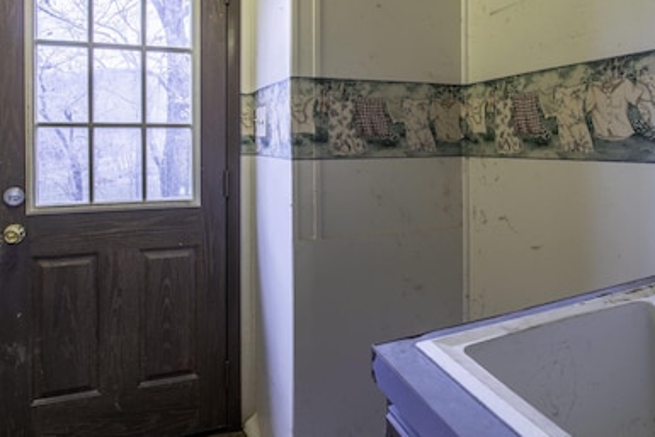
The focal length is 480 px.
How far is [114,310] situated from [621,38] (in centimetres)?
195

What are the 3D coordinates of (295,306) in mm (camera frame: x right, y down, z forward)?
(-97, 273, 1590)

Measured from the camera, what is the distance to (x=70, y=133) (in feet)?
6.09

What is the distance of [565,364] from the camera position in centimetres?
83

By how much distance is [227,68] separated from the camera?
1981 millimetres

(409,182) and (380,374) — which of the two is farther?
(409,182)

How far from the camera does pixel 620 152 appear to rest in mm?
1129

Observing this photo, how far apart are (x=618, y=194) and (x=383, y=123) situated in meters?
0.75

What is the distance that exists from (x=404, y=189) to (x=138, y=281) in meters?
1.12

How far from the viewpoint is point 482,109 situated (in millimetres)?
1587

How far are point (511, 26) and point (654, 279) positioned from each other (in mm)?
856

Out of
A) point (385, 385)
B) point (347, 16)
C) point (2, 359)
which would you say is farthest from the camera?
point (2, 359)

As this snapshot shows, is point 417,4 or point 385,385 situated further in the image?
point 417,4

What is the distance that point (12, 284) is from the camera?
1879 mm

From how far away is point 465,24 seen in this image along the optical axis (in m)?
1.63

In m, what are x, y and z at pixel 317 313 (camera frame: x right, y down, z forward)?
(-0.03, 0.30, 1.61)

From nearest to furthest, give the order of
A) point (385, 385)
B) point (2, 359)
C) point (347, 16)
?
point (385, 385) → point (347, 16) → point (2, 359)

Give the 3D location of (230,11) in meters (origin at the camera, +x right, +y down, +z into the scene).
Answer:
(-0.40, -0.88, 1.96)

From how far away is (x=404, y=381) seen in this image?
71cm

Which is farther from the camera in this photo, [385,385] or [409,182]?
[409,182]

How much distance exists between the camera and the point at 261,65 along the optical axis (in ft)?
6.15

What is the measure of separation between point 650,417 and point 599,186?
1.80 ft

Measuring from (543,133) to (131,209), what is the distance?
154 centimetres
